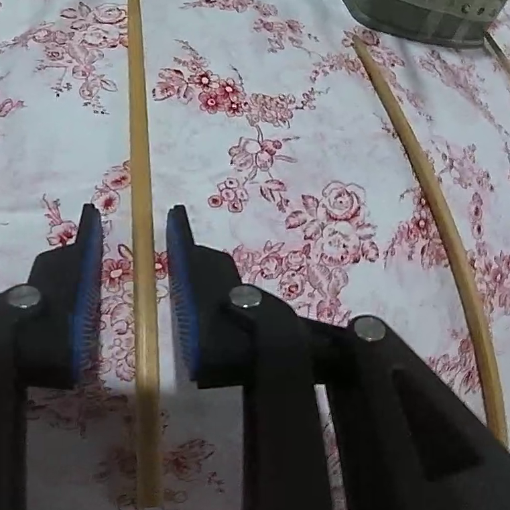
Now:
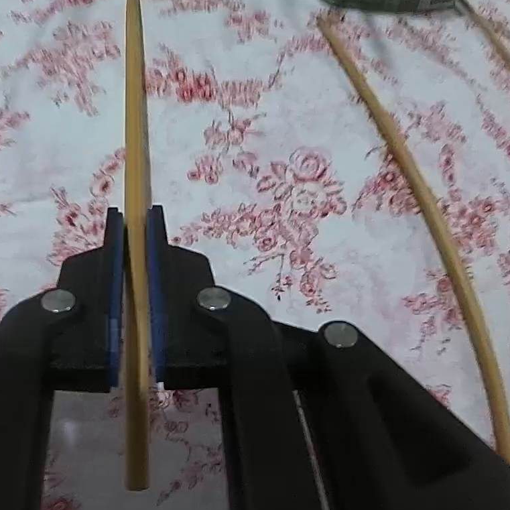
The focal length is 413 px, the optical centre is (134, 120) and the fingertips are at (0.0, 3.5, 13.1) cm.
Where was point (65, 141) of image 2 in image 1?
[63, 140]
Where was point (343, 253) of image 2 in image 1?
[372, 306]
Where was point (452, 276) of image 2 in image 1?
[474, 335]
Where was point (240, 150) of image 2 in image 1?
[268, 176]
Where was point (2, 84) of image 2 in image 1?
out of view
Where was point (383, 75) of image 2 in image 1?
[418, 109]
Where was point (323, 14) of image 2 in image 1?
[358, 33]
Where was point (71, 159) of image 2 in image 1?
[69, 164]
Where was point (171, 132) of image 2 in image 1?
[191, 145]
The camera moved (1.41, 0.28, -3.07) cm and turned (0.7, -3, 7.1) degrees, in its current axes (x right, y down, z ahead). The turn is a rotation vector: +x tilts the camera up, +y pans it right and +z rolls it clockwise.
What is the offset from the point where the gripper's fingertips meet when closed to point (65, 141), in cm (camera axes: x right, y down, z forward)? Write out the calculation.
Same point in image 1: (63, 140)
Lens distortion: small
Corrected for the turn = (63, 140) rotated by (-0.7, 3, -7.1) degrees = (88, 152)
Parallax in x = 88 - 65 = 23 px
Pixels from centre = 88 - 134 = -46 px
Depth = (focal length · move right - pixels from centre · move ahead) / parallax = (413 · 1.41 - (-46) · (-3.07)) / 23 = (582.33 - 141.22) / 23 = 441.11 / 23 = 19.2 cm
Right of the camera = (x - centre x) · depth / focal length = (65 - 134) · 19.2 / 413 = -3.2 cm
Down from the camera = (y - centre y) · depth / focal length = (141 - 120) · 19.2 / 413 = 1.0 cm
Offset = (right, down, depth) - fingertips = (-3.2, 1.0, 19.2) - (0.0, 3.5, 13.1) = (-3.2, -2.5, 6.1) cm
Is that point where the fingertips would close? no
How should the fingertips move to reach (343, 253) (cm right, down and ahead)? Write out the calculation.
Same point in image 1: (372, 306)
Lens distortion: too large to triangulate
Depth by eye ≈ 14.0 cm
Right of the camera ≈ 8.1 cm
Down from the camera ≈ 5.2 cm
Offset = (right, down, depth) - fingertips = (8.1, 5.2, 14.0) - (0.0, 3.5, 13.1) = (8.1, 1.7, 0.9) cm
Is that point where the fingertips would close? no
